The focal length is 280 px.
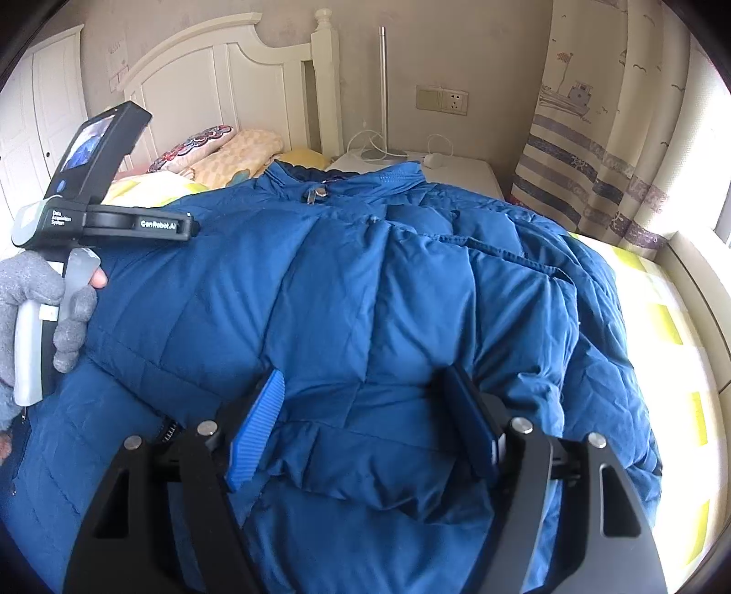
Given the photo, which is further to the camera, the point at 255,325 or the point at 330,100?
the point at 330,100

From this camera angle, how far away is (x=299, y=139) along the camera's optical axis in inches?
35.67

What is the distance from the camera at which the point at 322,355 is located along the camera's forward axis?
0.115 metres

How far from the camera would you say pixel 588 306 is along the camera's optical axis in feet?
0.425

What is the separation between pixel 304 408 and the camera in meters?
0.107

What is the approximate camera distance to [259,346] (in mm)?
120

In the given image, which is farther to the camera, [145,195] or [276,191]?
[145,195]

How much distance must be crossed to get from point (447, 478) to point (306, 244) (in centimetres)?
13.4

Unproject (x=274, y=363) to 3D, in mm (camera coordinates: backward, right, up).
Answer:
(-115, -39, -26)

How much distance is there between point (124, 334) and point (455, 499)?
193 mm

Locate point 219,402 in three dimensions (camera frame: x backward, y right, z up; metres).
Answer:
(-0.108, -0.065, -0.045)

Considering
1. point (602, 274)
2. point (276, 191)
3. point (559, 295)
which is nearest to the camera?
point (559, 295)

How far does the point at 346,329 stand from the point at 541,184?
2.270 ft

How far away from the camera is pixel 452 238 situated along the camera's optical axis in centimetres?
15.6

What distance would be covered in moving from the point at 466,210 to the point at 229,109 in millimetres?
1139

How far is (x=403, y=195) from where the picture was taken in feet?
0.849

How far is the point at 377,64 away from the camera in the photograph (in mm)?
679

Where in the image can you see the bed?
[676, 329]
